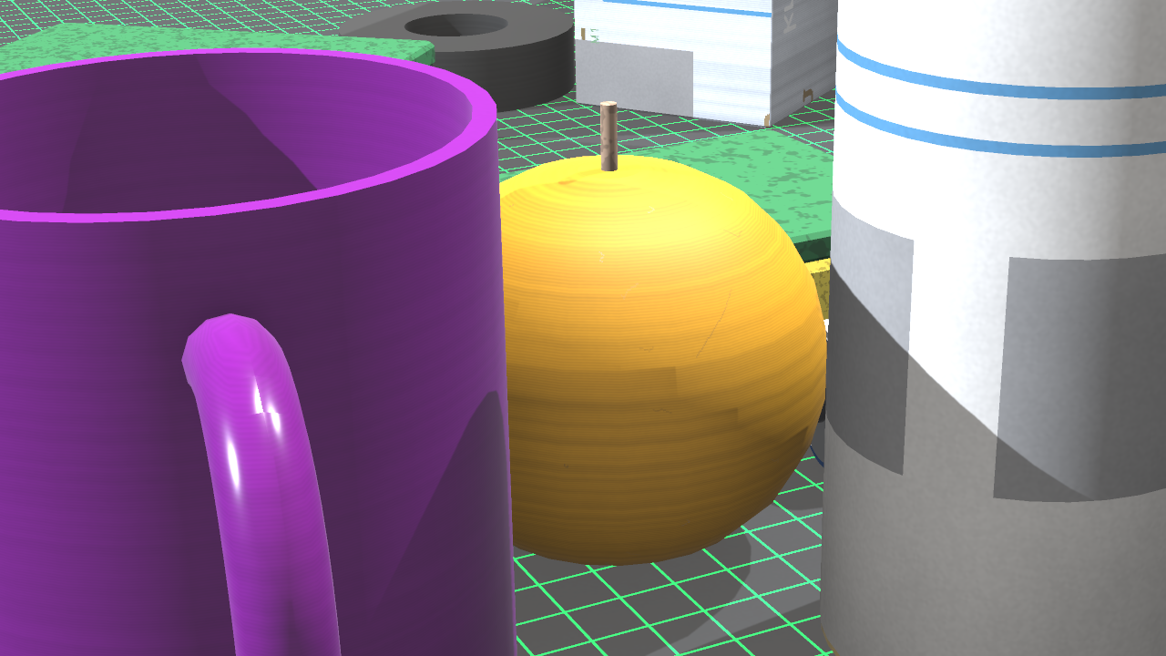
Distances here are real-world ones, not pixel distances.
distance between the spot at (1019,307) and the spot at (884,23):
37mm.
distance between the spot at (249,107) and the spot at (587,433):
66mm.
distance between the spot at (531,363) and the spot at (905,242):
60mm.
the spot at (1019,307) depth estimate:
223mm.
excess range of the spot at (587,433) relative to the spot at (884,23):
40mm.
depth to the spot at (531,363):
263mm.
